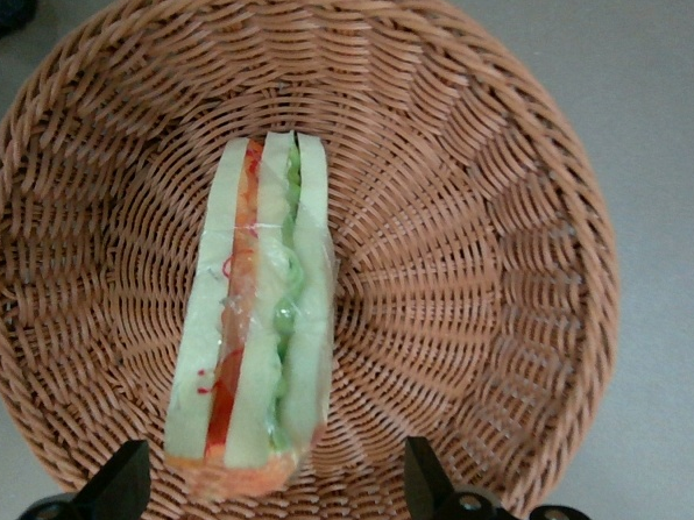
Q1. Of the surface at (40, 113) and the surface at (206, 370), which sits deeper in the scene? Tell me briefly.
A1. Farther: the surface at (40, 113)

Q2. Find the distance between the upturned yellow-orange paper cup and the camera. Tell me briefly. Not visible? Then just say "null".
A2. null

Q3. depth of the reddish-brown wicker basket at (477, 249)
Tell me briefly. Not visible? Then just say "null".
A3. Roughly 22.5 cm.

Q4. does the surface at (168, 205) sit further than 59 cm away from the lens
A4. no

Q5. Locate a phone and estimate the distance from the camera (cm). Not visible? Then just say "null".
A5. null

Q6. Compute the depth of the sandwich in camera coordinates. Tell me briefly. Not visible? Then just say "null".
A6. Maybe 14.8 cm.

